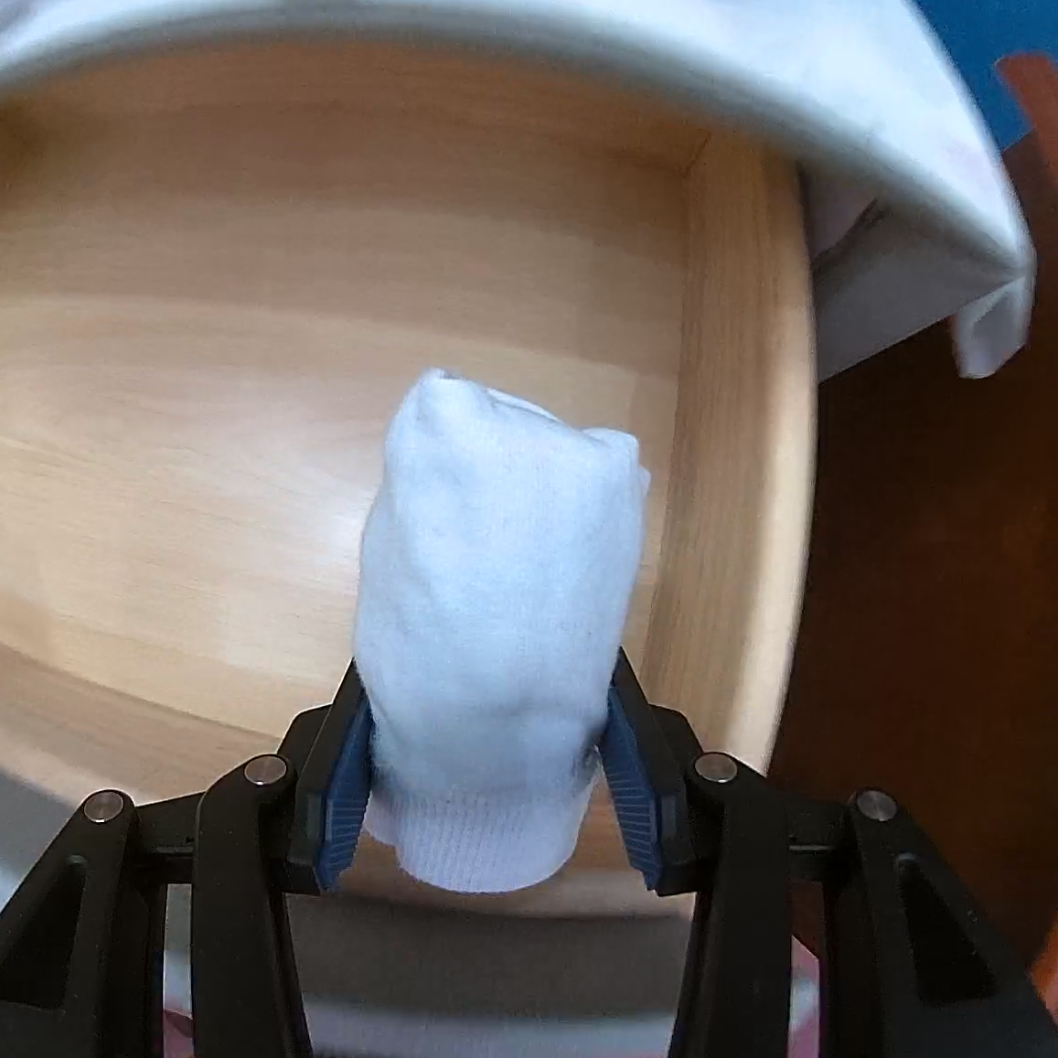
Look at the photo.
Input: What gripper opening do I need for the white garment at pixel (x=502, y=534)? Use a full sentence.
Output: The white garment at pixel (x=502, y=534) has a width of 0.046 m.
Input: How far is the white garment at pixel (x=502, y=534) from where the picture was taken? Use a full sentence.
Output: The white garment at pixel (x=502, y=534) is at a depth of 0.087 m.
